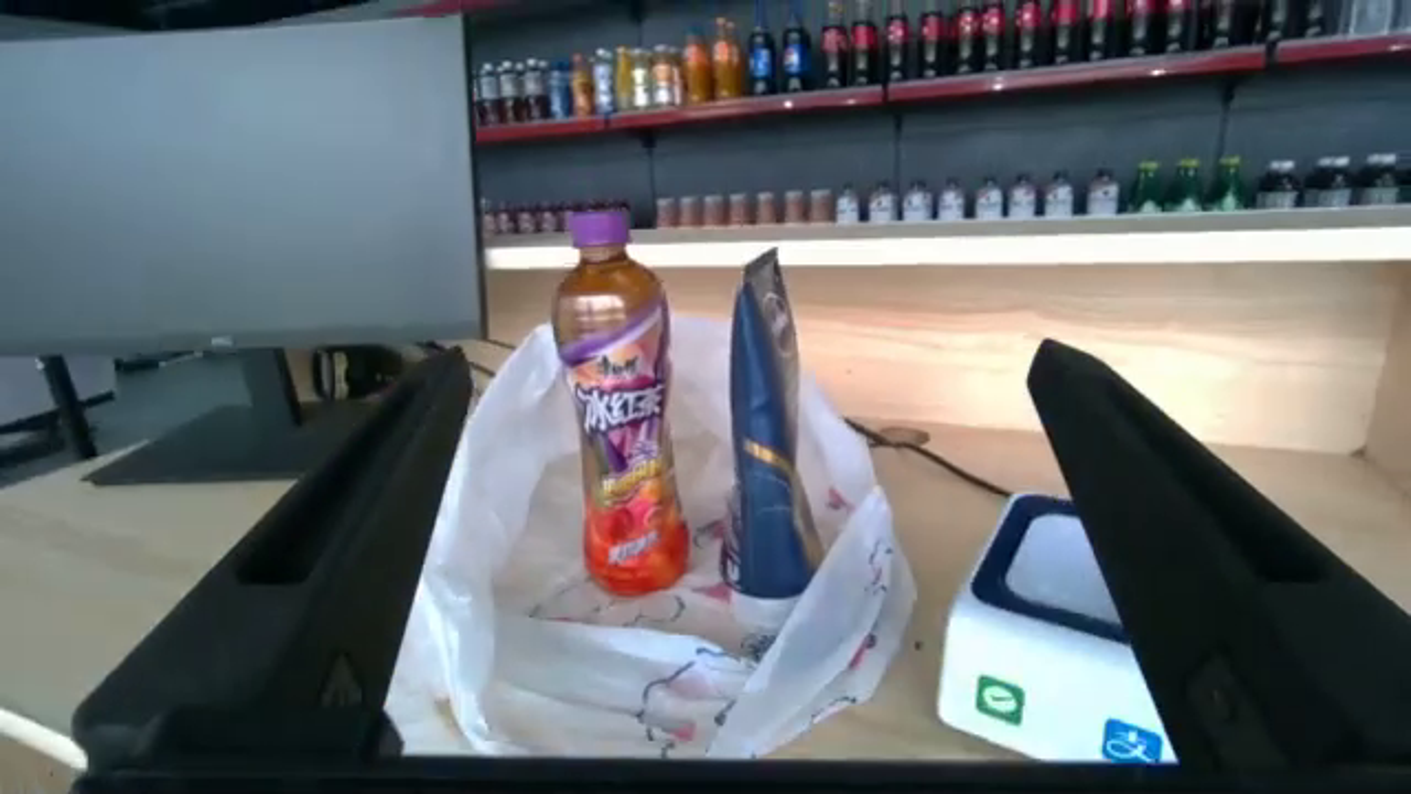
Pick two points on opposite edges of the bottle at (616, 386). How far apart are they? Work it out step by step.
True span ≈ 21.5 cm
Opposite edges: (600, 213), (636, 593)
Span in the image = √((636 - 600)² + (593 - 213)²) = 382 px
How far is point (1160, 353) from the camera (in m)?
0.55
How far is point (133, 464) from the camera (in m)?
0.68
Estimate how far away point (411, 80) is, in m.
0.61
